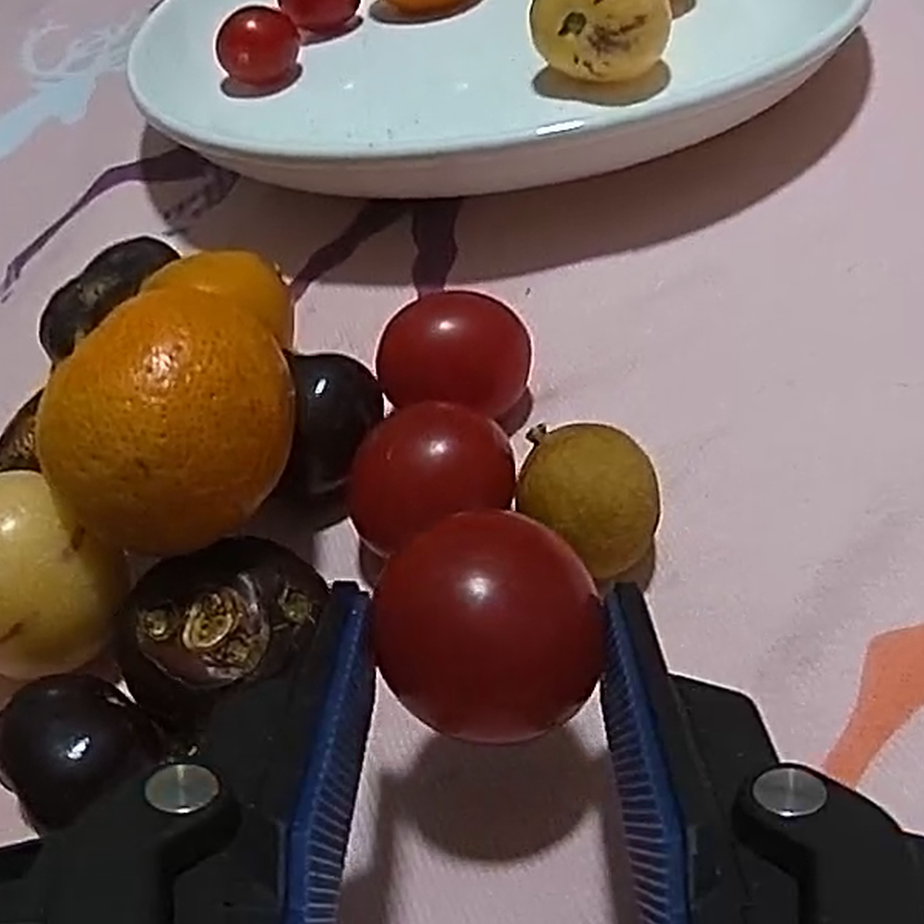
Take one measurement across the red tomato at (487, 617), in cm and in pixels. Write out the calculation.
True size ≈ 3.0 cm
Edges: (487, 511), (487, 742)
Apparent size = 742 - 511 = 231 px
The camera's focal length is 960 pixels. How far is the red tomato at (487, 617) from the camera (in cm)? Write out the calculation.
Distance = focal length × true size / apparent size = 960 × 3.0 / 231 = 12.5 cm
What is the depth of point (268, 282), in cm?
20.6
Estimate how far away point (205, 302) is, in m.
0.154
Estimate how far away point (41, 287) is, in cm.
27.2
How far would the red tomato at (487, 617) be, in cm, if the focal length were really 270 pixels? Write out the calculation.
Distance = focal length × true size / apparent size = 270 × 3.0 / 231 = 3.5 cm
